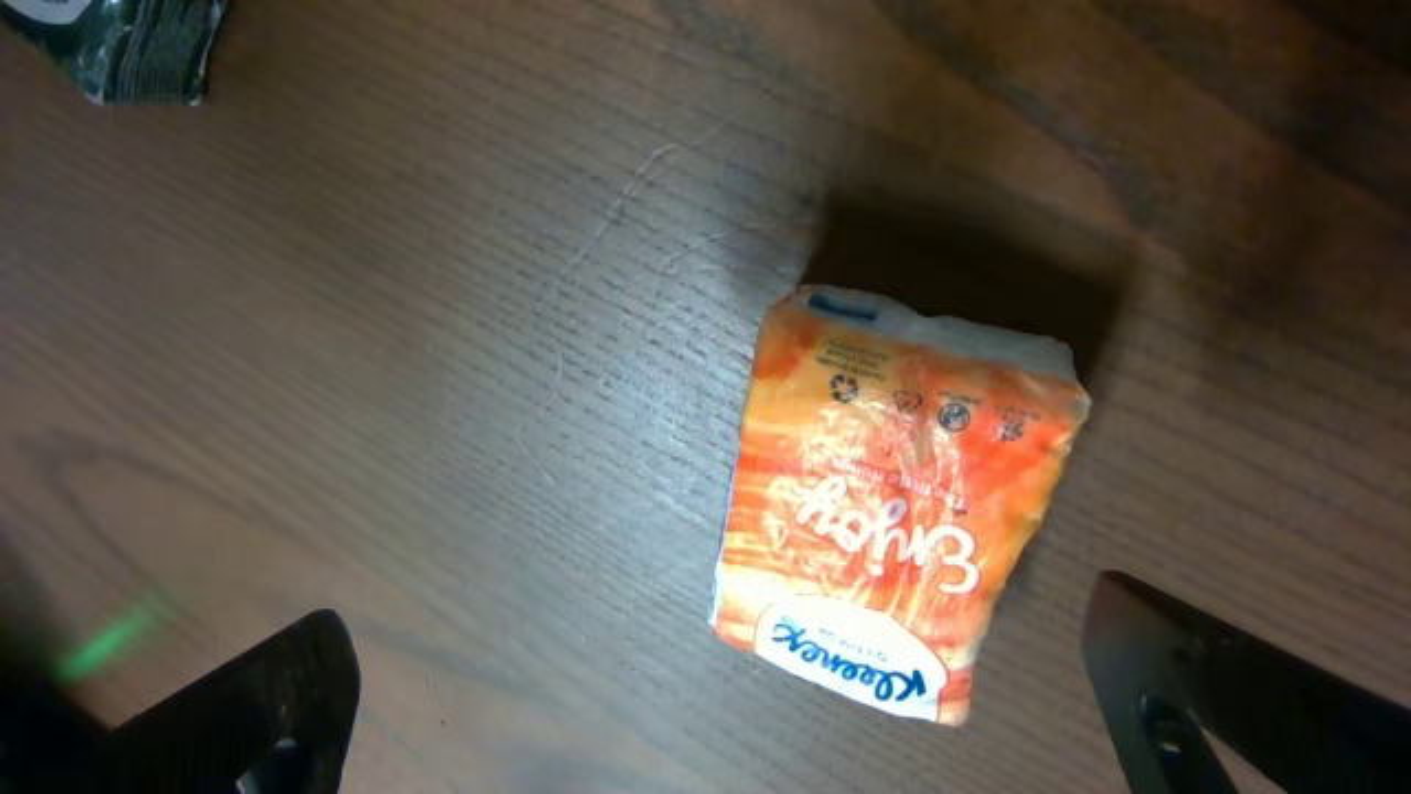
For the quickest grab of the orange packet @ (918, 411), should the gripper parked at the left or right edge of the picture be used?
right
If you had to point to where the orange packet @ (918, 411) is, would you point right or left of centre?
right
